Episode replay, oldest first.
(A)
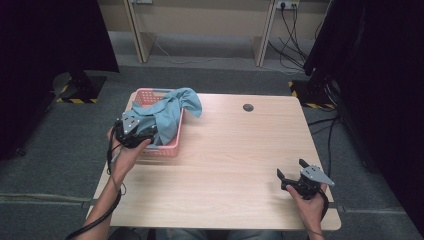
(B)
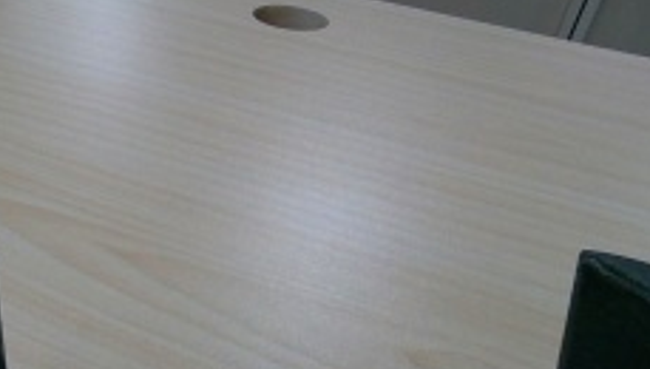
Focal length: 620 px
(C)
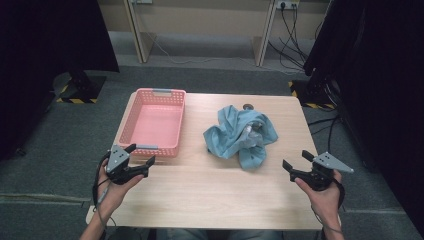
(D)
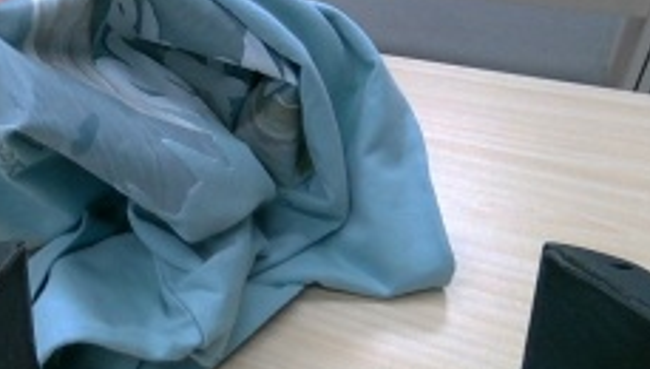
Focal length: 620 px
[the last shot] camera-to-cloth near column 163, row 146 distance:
21 cm.
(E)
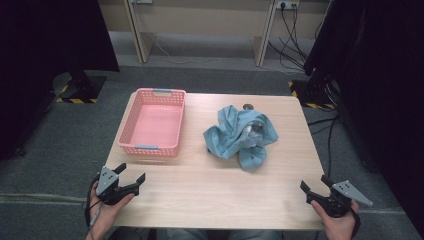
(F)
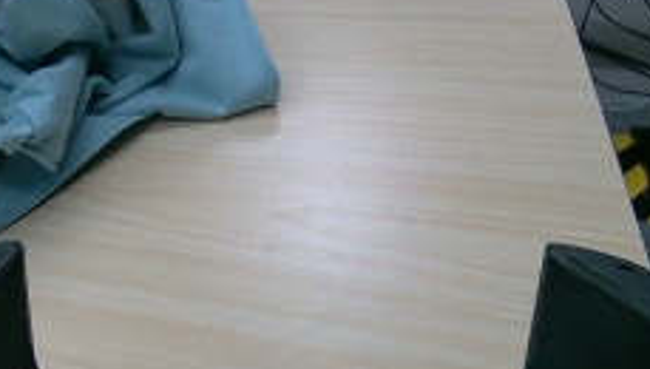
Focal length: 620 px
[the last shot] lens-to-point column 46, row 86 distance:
24 cm.
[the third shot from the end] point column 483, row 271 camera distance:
31 cm.
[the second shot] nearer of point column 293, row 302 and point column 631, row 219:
Point column 293, row 302.
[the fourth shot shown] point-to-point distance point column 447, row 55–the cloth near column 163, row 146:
212 cm.
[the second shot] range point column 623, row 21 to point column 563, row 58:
124 cm.
